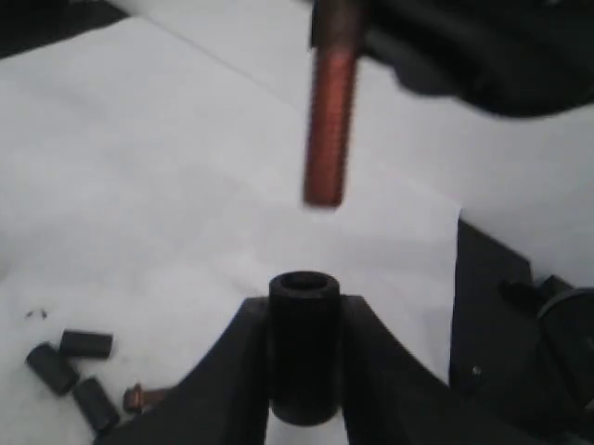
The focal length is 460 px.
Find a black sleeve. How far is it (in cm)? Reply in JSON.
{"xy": [305, 348], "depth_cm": 10.3}
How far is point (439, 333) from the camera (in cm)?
49.9
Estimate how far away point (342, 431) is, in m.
0.374
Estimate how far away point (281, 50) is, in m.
0.668
